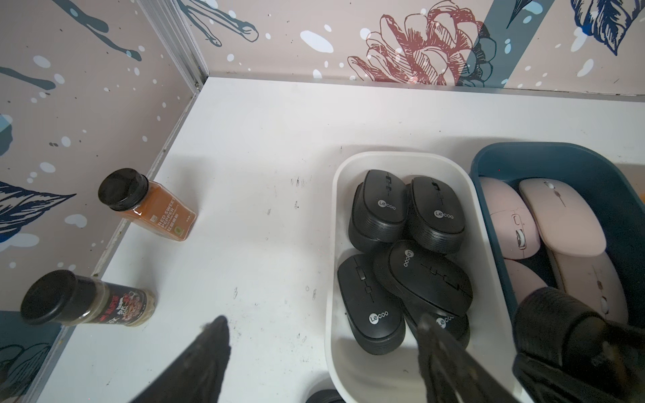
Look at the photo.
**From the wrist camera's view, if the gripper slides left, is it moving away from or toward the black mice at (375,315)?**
away from

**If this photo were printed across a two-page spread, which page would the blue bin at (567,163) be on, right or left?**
right

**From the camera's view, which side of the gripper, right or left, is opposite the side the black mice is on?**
left

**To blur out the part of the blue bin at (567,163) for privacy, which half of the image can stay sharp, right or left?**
left

